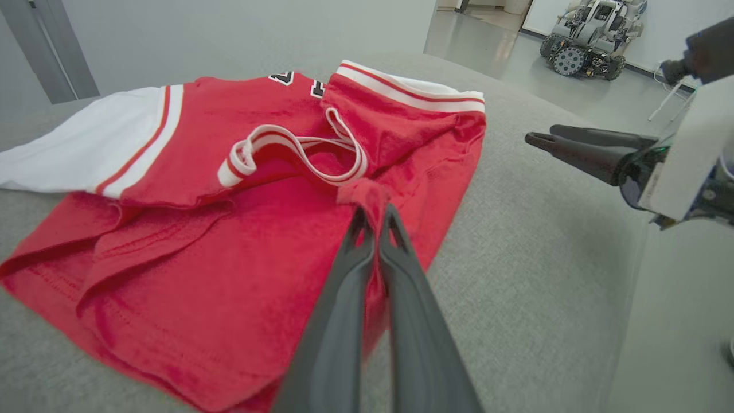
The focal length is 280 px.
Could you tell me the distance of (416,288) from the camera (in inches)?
2.93

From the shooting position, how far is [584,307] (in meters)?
0.192

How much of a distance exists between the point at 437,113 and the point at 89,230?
26.5 centimetres

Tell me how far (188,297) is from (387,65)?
465 mm

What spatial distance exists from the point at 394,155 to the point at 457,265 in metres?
0.095

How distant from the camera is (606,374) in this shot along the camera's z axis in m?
0.164

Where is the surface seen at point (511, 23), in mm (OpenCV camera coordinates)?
(1866, -2229, 3508)

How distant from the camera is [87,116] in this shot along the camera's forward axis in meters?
0.214

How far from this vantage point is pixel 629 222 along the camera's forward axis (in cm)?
27.2

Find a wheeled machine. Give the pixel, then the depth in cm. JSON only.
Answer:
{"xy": [597, 36], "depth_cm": 212.4}

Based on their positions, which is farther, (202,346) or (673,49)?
(673,49)

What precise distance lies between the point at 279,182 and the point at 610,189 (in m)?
0.353

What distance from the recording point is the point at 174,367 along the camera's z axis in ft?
0.366

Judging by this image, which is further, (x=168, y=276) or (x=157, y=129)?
(x=157, y=129)

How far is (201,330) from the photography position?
12.4cm

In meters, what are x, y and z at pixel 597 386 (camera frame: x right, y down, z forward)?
(0.138, 0.112, 0.158)

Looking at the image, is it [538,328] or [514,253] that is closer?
[538,328]

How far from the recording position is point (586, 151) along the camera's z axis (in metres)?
0.201
